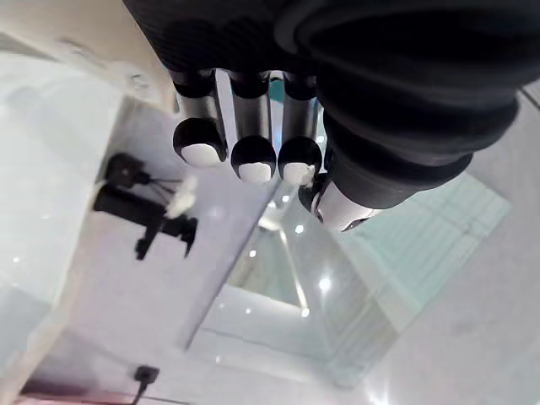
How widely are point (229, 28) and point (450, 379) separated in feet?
4.35

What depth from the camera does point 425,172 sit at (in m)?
0.07

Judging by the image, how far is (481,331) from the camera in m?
0.90

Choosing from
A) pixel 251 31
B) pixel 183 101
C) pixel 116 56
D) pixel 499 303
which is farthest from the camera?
pixel 499 303

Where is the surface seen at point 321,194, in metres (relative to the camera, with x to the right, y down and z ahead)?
(0.017, -0.006, 0.104)

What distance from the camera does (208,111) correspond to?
4.16 inches

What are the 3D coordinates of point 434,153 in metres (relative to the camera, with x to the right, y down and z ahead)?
(0.037, -0.013, 0.060)

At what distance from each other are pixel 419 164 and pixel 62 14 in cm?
20.4

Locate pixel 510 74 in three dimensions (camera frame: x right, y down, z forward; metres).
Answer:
(0.041, -0.024, 0.045)

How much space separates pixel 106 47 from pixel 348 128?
6.84 inches

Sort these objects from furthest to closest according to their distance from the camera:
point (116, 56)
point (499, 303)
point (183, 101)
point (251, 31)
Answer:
point (499, 303), point (116, 56), point (183, 101), point (251, 31)

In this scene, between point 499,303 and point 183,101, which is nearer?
point 183,101

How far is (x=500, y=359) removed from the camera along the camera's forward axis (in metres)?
0.96

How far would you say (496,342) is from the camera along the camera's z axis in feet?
3.03

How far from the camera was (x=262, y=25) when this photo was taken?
6.3 cm

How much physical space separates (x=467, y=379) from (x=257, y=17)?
4.502ft

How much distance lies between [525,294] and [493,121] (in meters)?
1.22

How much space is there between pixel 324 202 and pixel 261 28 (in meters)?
0.06

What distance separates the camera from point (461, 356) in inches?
36.43

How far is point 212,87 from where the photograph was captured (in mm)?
103

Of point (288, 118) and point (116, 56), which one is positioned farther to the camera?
point (116, 56)

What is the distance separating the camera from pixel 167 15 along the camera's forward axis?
6.3 cm

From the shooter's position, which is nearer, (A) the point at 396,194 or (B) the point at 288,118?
(A) the point at 396,194
